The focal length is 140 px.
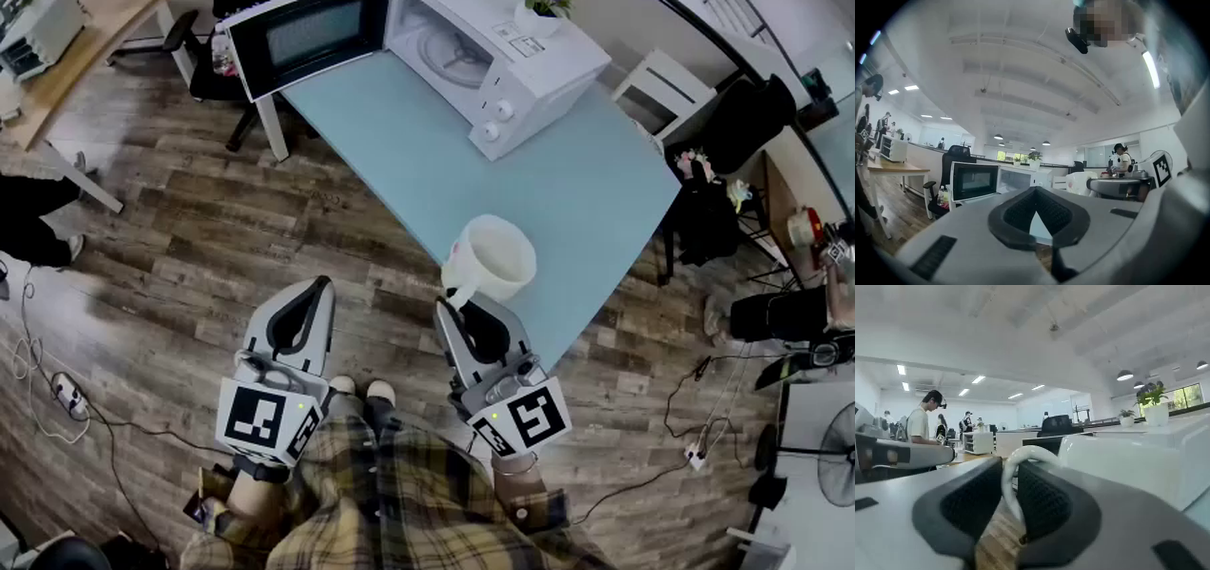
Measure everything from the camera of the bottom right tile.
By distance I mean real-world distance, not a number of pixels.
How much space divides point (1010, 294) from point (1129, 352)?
4.470m

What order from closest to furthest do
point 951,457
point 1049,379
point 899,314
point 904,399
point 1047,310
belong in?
1. point 951,457
2. point 899,314
3. point 1047,310
4. point 1049,379
5. point 904,399

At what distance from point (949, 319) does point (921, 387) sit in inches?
169.65

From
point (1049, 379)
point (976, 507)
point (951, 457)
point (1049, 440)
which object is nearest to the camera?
point (976, 507)

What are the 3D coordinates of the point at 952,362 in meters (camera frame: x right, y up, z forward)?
(-1.527, 1.182, 2.266)

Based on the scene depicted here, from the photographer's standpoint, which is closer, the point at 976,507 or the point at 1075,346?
the point at 976,507

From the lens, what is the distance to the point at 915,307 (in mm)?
1573

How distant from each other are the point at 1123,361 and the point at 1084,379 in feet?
5.804

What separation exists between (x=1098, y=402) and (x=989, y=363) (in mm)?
4456

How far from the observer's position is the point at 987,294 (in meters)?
1.814

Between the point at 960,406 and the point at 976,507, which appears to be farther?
the point at 960,406

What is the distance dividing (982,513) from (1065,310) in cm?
391.2

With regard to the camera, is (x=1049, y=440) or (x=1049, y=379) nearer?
(x=1049, y=440)

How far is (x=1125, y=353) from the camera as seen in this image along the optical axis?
425.7cm

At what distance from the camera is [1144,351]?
13.180ft

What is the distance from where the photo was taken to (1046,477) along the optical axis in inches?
3.52

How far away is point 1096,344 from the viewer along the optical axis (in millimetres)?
3924

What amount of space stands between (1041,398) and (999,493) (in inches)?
222.98

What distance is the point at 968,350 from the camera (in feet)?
8.001

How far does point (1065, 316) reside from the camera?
2933 mm

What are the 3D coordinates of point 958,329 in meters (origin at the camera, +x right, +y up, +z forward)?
(-1.516, 1.955, 2.217)

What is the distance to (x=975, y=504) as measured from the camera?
8.5cm

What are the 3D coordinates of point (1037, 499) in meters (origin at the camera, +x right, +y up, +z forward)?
(0.004, -0.048, 0.095)
